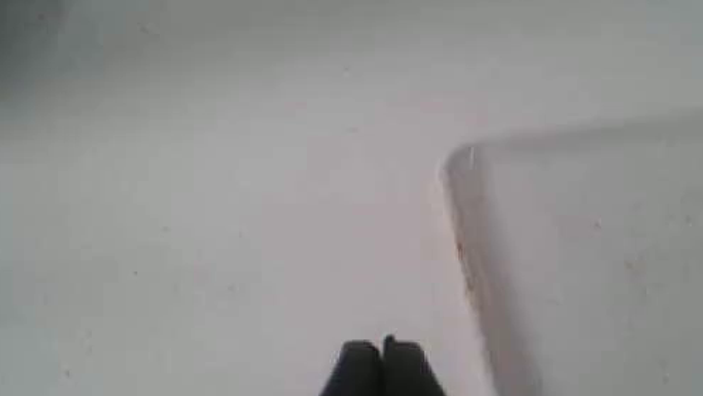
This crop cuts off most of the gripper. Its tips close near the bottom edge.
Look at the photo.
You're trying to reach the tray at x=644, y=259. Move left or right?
right
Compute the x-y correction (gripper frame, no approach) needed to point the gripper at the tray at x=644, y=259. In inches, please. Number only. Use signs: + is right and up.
4.8, -2.5
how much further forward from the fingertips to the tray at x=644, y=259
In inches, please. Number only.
7.5
